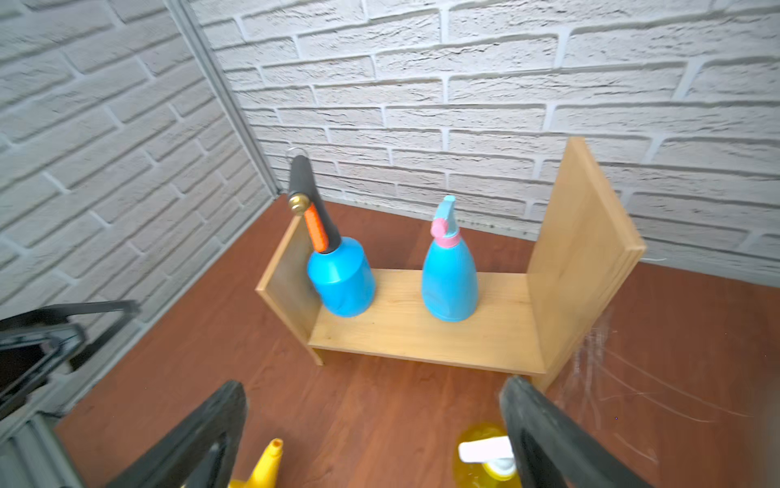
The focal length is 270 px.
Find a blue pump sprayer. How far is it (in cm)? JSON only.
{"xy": [451, 290], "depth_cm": 38.5}
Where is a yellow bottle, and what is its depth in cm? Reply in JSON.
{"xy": [266, 470], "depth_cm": 33.6}
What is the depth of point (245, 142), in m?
0.831
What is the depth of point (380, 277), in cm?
50.8
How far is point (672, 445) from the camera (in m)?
0.337
